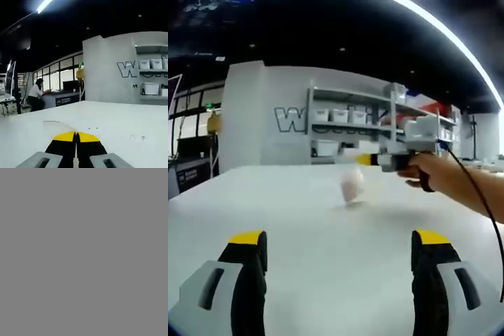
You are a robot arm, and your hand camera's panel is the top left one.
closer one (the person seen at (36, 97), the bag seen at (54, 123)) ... the bag
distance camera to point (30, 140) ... 0.2 m
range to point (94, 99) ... 2.8 m
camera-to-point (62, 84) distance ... 4.5 m
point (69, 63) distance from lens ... 4.3 m
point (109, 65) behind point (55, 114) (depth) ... 2.0 m
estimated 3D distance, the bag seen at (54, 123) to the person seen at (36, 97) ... 2.3 m
